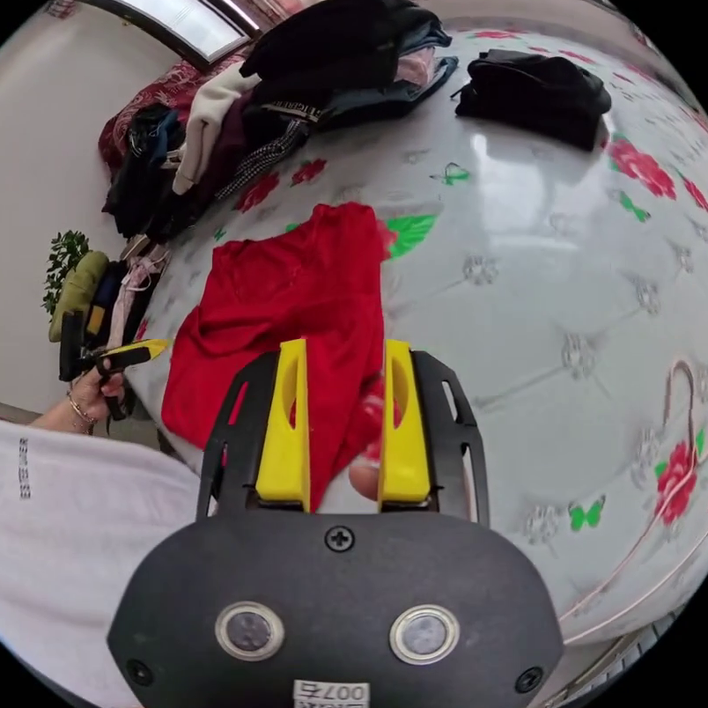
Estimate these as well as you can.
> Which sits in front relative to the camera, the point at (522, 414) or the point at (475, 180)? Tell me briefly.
the point at (522, 414)
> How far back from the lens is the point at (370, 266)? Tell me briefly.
Roughly 24.6 cm.
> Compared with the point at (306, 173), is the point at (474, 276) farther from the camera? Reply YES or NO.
NO
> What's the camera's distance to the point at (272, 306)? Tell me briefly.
It's about 29.5 cm away.
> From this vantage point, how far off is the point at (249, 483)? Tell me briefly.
Somewhere near 5.9 cm.
